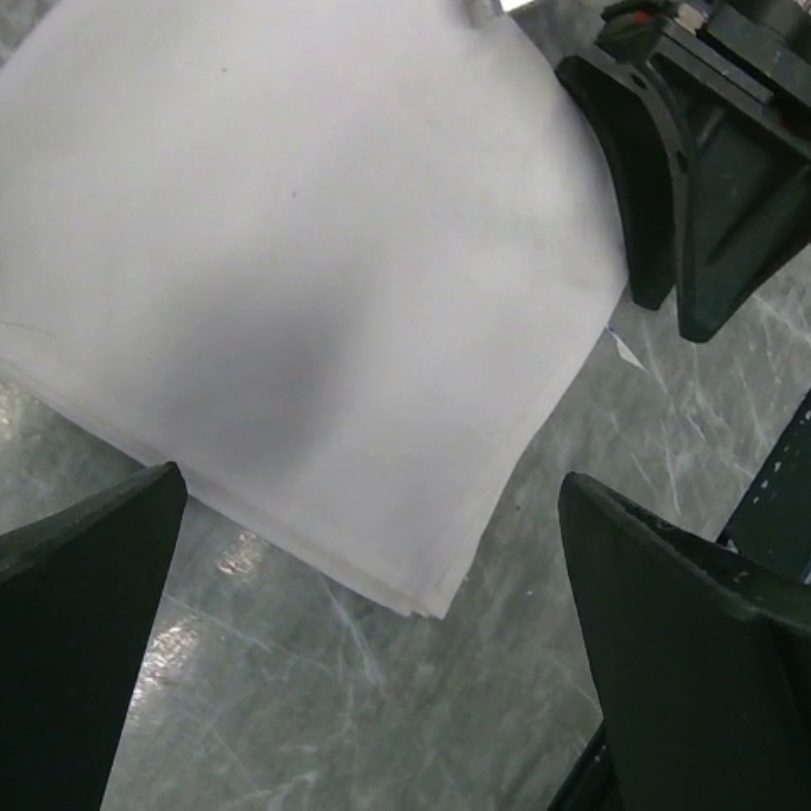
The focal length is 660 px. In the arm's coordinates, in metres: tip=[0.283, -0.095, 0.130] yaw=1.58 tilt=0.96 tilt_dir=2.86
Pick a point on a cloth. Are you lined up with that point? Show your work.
Cloth: at (293, 245)
Where the gripper would land if lowered straight down: (270, 459)
Offset right in the picture ≈ 0.008 m
Offset up in the picture ≈ 0.084 m
Picture right, in the arm's axes = (cos(yaw), sin(yaw)) = (cos(1.58), sin(1.58)) = (-0.009, 1.000)
Picture up, in the arm's axes = (-sin(yaw), cos(yaw)) = (-1.000, -0.009)
Move = offset right × picture right + offset up × picture up = 0.008 × (-0.009, 1.000) + 0.084 × (-1.000, -0.009) = (-0.084, 0.007) m
Target = tip + move = (0.283, -0.095) + (-0.084, 0.007) = (0.199, -0.088) m
Distance to move = √((-0.084)² + 0.007²) = 0.084 m
Lined up (within 0.02 m)? 0.084 ≥ 0.02, so no
